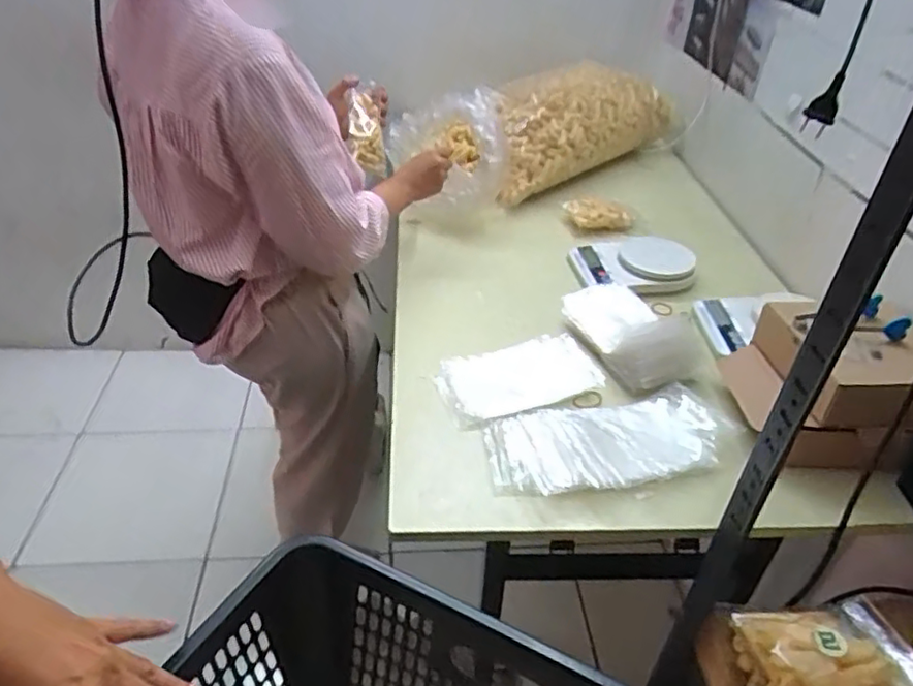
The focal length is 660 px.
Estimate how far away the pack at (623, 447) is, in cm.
71.4
